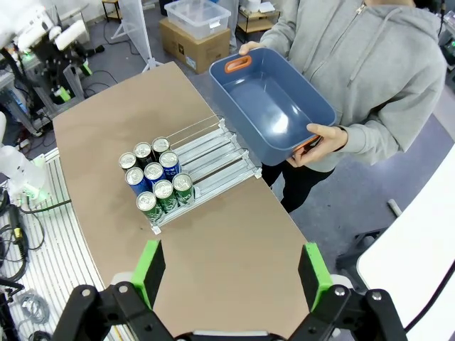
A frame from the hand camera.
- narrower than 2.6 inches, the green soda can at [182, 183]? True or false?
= True
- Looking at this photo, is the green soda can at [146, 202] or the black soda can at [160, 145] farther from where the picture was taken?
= black soda can
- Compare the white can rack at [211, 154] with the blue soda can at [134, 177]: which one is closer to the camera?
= blue soda can
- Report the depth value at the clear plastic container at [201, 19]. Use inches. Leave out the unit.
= 73.5
